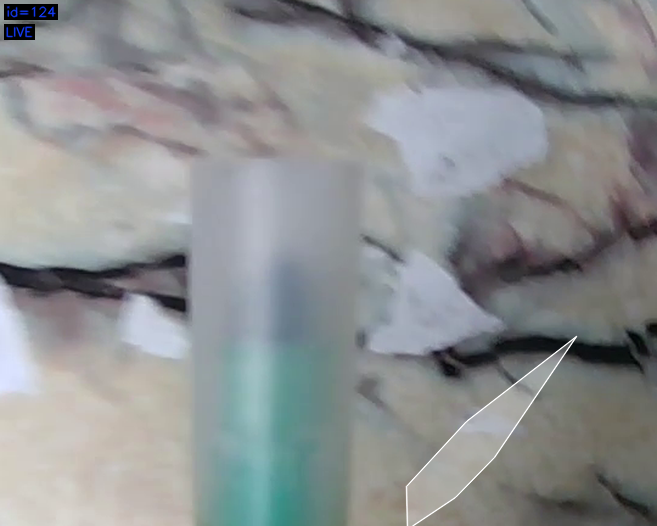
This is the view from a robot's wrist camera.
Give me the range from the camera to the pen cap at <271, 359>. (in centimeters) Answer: Approximately 6.6cm.
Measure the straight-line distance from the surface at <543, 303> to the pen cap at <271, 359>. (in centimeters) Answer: Approximately 10.4cm.
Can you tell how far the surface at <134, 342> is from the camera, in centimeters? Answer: Approximately 16.6cm.
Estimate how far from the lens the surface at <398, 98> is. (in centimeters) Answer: Approximately 16.8cm.
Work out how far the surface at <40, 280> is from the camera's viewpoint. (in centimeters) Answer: Approximately 17.0cm.
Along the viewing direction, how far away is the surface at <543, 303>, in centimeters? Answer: Approximately 15.9cm.
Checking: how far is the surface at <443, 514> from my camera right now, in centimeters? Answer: Approximately 15.5cm.
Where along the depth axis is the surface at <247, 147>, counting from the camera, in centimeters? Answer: Approximately 16.9cm.
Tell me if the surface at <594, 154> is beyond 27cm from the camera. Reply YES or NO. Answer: NO.
